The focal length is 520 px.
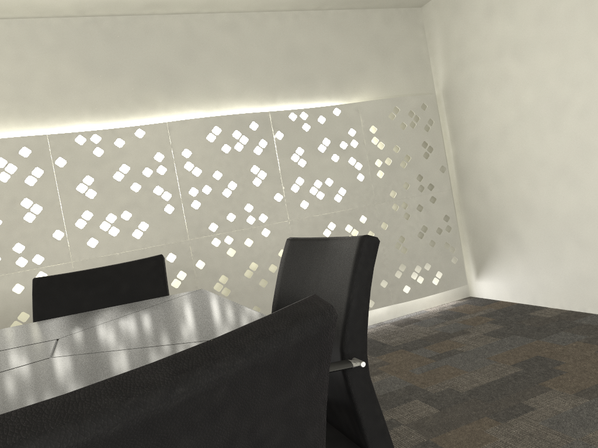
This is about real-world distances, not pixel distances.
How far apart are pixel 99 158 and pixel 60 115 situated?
30 centimetres

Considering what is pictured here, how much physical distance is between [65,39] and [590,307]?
309cm

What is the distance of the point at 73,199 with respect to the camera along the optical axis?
263 cm

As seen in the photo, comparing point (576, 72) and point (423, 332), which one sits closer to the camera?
point (576, 72)

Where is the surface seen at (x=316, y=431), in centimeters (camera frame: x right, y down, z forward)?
(1, 17, 44)

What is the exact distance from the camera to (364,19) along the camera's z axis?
3.37 metres

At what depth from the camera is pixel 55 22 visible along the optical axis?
8.83 feet

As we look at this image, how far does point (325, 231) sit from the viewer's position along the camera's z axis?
3216mm

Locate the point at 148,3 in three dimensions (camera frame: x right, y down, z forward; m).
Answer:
(-0.79, -1.16, 2.72)

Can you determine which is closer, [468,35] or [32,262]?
[32,262]

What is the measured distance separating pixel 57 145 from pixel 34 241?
1.63 ft

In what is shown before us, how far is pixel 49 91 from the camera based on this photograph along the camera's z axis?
8.76 ft

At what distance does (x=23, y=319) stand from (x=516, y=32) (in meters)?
3.01

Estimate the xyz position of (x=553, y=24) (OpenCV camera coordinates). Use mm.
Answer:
(1294, -1012, 2629)

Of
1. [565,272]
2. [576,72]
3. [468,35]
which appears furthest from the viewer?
[468,35]

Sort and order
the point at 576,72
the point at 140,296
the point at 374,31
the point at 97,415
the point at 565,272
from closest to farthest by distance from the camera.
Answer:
1. the point at 97,415
2. the point at 140,296
3. the point at 576,72
4. the point at 565,272
5. the point at 374,31

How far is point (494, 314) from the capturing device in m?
3.05

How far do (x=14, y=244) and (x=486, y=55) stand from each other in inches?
110

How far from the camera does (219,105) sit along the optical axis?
300cm

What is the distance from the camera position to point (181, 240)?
2.82 m

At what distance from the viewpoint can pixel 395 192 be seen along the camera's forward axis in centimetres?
341

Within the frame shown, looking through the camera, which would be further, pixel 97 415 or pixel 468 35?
pixel 468 35

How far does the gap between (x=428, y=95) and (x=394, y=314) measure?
1.47 metres
